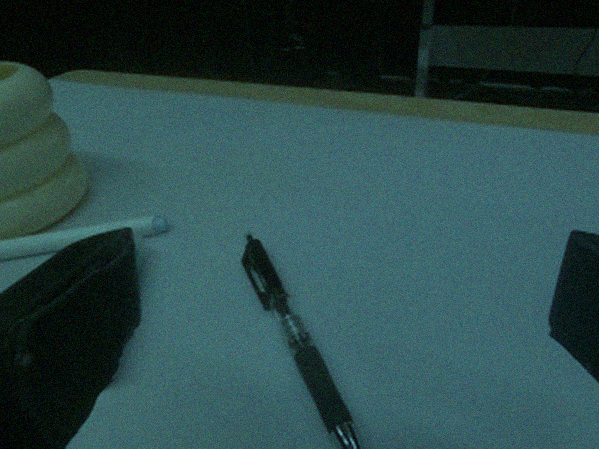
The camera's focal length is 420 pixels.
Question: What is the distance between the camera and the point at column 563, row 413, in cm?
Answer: The camera is 16.8cm from the point at column 563, row 413.

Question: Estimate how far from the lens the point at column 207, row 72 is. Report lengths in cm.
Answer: Roughly 159.6cm.

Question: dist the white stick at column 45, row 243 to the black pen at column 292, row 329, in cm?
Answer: They're about 18.0cm apart.

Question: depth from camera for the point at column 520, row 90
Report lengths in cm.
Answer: Approximately 186.1cm.

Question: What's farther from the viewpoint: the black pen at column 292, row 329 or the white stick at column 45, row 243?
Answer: The white stick is further away.

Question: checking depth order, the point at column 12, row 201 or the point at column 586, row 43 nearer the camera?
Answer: That would be the point at column 12, row 201.

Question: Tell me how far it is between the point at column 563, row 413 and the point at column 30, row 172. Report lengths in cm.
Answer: They're about 31.7cm apart.

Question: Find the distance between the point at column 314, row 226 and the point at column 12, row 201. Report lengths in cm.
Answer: approx 19.6cm

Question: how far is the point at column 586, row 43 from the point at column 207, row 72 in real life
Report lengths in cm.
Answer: ~130.4cm

